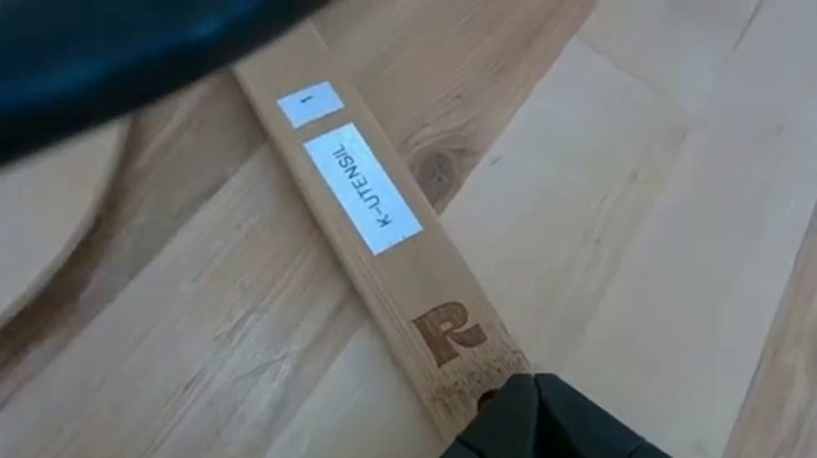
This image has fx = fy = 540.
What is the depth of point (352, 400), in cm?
11.2
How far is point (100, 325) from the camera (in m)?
0.105
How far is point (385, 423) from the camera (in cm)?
11.2
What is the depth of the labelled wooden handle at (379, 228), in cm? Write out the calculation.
True size ≈ 2.3 cm
Opposite edges: (338, 254), (426, 200)
Apparent size = sqrt((426 - 338)^2 + (254 - 200)^2) = 103 px
Depth = focal length * true size / apparent size = 540 * 2.3 / 103 = 12.1 cm
